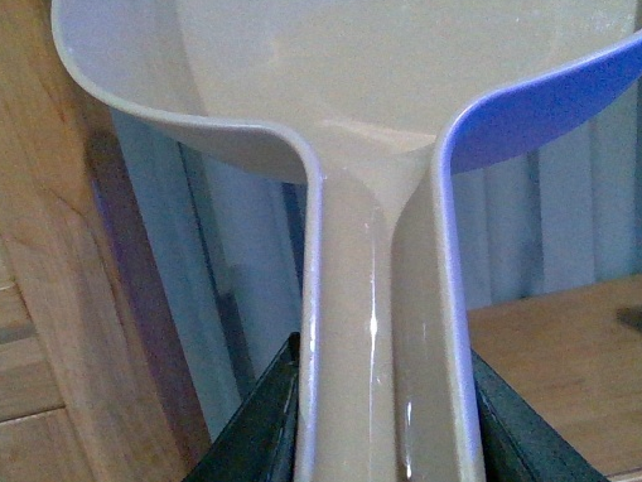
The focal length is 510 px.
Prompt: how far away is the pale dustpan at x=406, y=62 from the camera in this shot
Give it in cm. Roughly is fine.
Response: Approximately 18 cm.

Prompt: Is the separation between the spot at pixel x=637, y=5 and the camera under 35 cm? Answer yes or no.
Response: yes

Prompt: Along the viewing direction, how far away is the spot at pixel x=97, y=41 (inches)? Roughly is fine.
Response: Around 7 in.

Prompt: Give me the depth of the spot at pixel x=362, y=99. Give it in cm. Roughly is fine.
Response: About 19 cm.

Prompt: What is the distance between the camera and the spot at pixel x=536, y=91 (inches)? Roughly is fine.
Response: Depth: 4 in.

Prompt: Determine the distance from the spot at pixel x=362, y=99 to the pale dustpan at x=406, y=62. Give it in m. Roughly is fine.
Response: Approximately 0.02 m.

